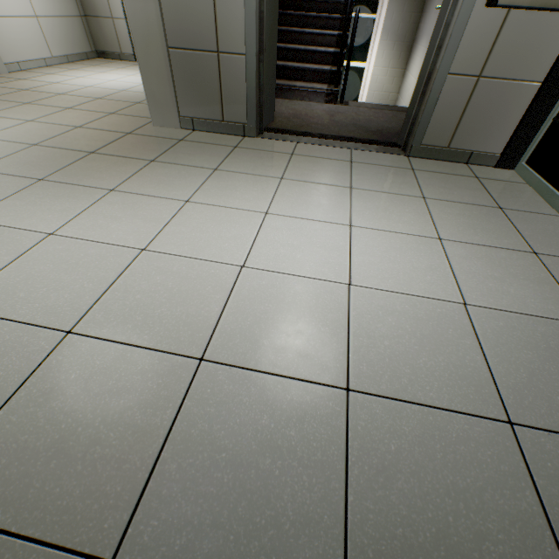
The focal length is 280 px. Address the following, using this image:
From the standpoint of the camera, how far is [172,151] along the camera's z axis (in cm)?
229

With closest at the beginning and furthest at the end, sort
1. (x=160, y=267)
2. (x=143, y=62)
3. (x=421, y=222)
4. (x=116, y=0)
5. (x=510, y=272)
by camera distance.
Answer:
1. (x=160, y=267)
2. (x=510, y=272)
3. (x=421, y=222)
4. (x=143, y=62)
5. (x=116, y=0)

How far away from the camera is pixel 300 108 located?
11.6 ft

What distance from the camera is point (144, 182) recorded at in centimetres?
188

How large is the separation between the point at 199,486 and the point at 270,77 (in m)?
3.15

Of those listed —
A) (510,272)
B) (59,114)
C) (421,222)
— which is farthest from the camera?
(59,114)

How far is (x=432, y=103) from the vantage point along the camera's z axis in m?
2.20

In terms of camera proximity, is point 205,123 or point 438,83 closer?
point 438,83

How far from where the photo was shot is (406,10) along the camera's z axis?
619 centimetres

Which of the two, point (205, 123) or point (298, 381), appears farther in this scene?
point (205, 123)

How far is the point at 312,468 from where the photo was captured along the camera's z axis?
749 millimetres

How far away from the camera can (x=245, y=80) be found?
2.34m

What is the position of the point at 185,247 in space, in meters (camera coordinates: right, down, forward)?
(-0.47, -0.16, 1.40)

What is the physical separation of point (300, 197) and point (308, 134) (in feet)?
4.34

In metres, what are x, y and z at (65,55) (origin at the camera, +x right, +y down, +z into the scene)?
(-3.75, -3.93, 4.90)

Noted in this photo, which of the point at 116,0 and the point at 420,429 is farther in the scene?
the point at 116,0

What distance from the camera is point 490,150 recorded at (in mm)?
2359

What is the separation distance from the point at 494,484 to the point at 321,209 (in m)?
1.44

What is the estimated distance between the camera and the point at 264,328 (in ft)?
3.50

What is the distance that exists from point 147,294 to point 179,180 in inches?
42.4

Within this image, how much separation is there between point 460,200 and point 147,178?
85.3 inches

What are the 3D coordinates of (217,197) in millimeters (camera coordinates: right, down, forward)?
(-392, -519, 1777)

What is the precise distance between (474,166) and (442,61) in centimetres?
88
